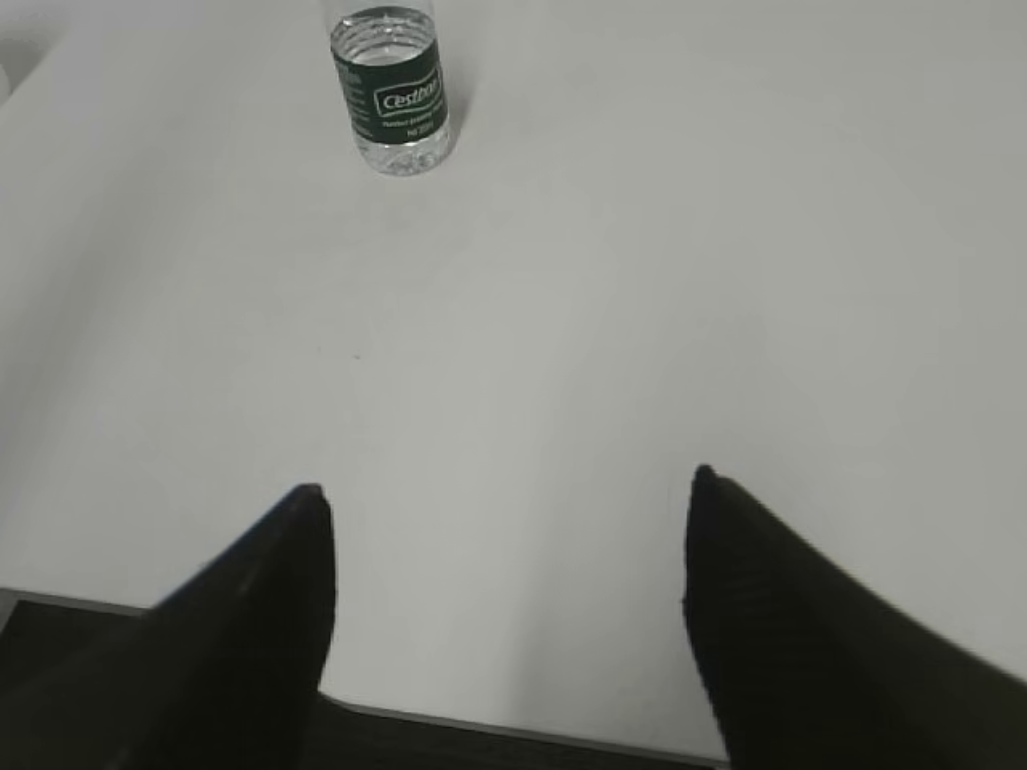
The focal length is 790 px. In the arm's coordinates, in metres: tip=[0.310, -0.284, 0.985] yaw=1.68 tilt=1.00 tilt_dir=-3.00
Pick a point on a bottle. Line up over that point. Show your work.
Bottle: pixel (382, 44)
Where the gripper would land: (529, 725)
Error right in the image ≈ -0.068 m
Error up in the image ≈ 0.319 m
Image right, in the arm's axes = (cos(yaw), sin(yaw)) = (cos(1.68), sin(1.68)) = (-0.109, 0.994)
Image up, in the arm's axes = (-sin(yaw), cos(yaw)) = (-0.994, -0.109)
Move = error right * image right + error up * image up = -0.068 * (-0.109, 0.994) + 0.319 * (-0.994, -0.109) = (-0.310, -0.102) m
New position = tip + move = (0.310, -0.284) + (-0.310, -0.102) = (0.000, -0.386) m
Distance to move = sqrt((-0.310)^2 + (-0.102)^2) = 0.326 m
Lined up to begin with (within 0.02 m)? 0.326 >= 0.02, so no
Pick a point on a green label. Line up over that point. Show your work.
Green label: pixel (393, 100)
Where the gripper would land: (529, 725)
Error right in the image ≈ -0.066 m
Error up in the image ≈ 0.314 m
Image right, in the arm's axes = (cos(yaw), sin(yaw)) = (cos(1.68), sin(1.68)) = (-0.109, 0.994)
Image up, in the arm's axes = (-sin(yaw), cos(yaw)) = (-0.994, -0.109)
Move = error right * image right + error up * image up = -0.066 * (-0.109, 0.994) + 0.314 * (-0.994, -0.109) = (-0.305, -0.100) m
New position = tip + move = (0.310, -0.284) + (-0.305, -0.100) = (0.005, -0.384) m
Distance to move = sqrt((-0.305)^2 + (-0.100)^2) = 0.321 m
Lined up to begin with (within 0.02 m)? 0.321 >= 0.02, so no
